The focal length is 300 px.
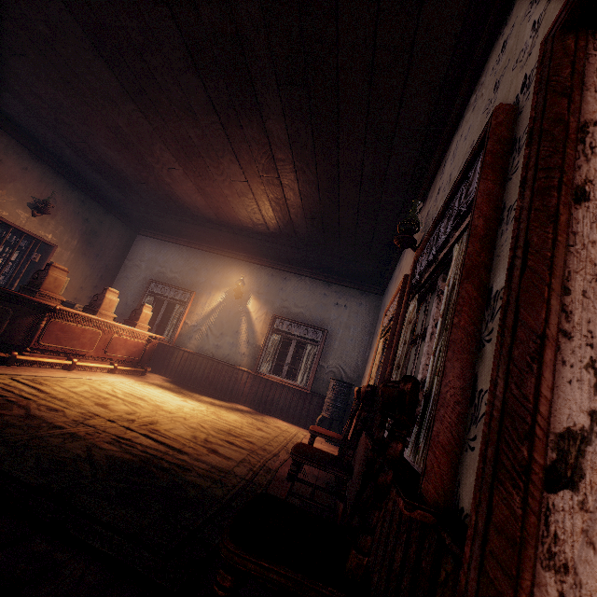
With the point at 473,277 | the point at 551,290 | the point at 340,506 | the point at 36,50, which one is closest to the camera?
the point at 551,290

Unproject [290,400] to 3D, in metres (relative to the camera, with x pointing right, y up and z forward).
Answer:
(-0.20, -2.55, 7.44)

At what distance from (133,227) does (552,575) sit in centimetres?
1074

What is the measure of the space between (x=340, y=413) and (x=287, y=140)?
17.4 ft

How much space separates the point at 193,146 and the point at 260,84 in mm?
1899

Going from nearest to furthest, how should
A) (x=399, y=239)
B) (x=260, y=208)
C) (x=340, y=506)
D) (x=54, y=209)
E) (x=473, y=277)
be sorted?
(x=473, y=277) < (x=340, y=506) < (x=399, y=239) < (x=260, y=208) < (x=54, y=209)

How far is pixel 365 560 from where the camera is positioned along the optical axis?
37.5 inches

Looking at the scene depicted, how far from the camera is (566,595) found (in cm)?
48

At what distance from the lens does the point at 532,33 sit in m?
1.37

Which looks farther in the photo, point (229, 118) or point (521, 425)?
point (229, 118)

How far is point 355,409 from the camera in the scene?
3.85m

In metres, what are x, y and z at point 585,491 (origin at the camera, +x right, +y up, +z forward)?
(0.50, -0.34, 0.52)

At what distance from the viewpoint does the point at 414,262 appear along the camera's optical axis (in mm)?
2699

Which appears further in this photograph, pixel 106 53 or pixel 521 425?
pixel 106 53

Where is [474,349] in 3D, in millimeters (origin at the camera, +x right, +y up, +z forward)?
(603, -174, 1023)

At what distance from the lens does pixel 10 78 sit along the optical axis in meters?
4.55

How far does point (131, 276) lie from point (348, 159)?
7896 mm

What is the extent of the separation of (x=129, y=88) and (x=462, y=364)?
5.08 metres

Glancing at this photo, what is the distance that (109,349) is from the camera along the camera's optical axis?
234 inches

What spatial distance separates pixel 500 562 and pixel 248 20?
380 cm

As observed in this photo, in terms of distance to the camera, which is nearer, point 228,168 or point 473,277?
point 473,277

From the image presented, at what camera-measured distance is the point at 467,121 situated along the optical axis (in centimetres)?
239

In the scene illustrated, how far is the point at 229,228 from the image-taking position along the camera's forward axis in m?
7.35
